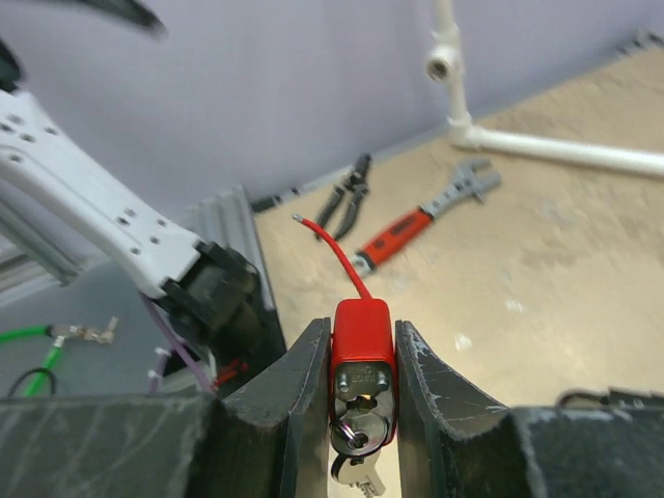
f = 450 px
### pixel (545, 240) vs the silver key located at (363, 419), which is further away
Pixel (545, 240)

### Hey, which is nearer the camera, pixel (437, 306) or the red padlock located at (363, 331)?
The red padlock located at (363, 331)

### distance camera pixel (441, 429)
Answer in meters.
Approximately 0.062 m

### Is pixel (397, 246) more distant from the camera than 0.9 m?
No

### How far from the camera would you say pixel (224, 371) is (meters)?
Approximately 0.516 m

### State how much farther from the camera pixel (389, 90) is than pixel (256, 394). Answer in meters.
Approximately 0.625 m

